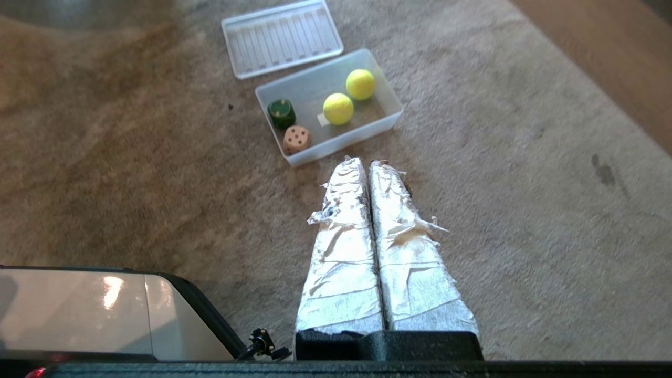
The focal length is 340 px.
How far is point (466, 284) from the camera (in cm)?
65.5
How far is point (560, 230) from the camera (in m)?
0.70
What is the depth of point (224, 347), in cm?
40.0
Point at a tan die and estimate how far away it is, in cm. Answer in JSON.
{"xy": [296, 139], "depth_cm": 69.2}
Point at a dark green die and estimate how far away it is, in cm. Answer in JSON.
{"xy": [282, 113], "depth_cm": 71.0}
